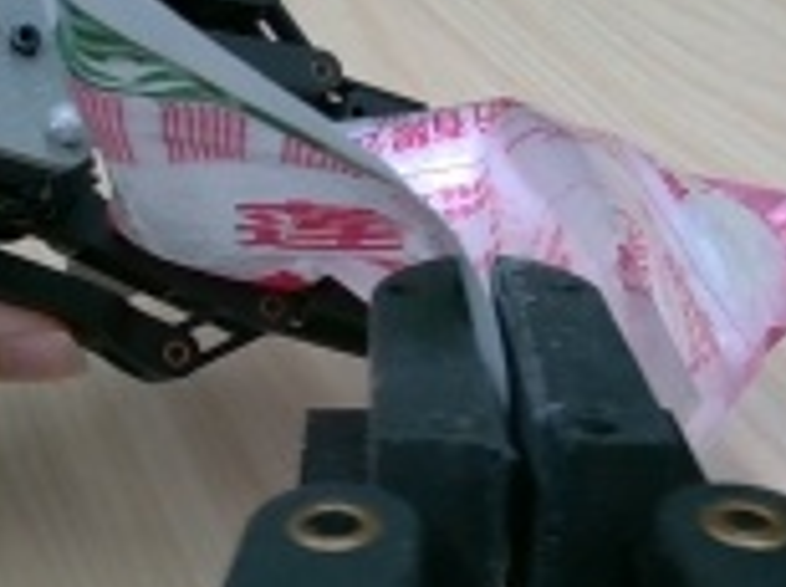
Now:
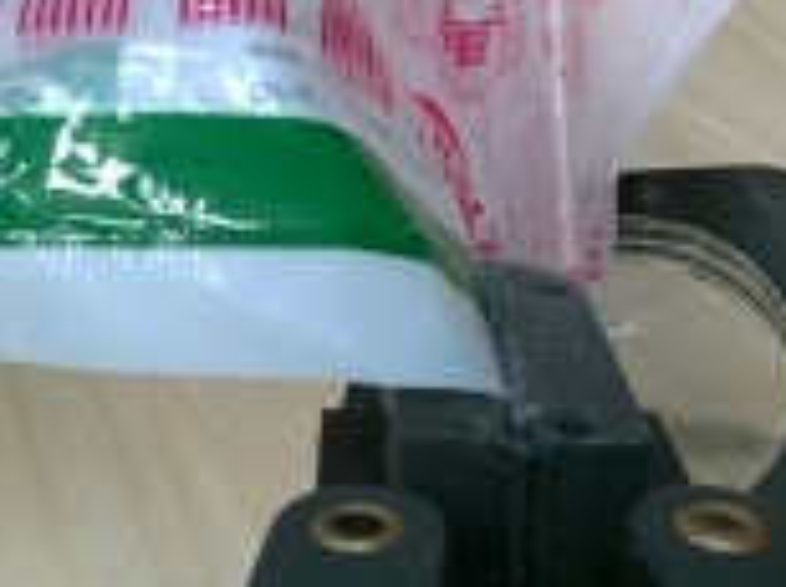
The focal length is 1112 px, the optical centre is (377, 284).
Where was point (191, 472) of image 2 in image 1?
out of view
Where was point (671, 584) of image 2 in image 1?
on the gripper
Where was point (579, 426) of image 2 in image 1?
on the gripper
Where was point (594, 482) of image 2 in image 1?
on the gripper
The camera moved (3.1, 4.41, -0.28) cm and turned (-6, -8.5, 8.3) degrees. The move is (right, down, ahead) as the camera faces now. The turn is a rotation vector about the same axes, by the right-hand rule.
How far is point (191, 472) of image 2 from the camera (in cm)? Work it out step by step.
Same point in image 1: out of view, so can't triangulate
Depth ≈ 27.2 cm
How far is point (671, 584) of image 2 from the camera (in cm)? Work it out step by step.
Same point in image 1: it moves with the camera, so can't triangulate
Depth ≈ 6.7 cm
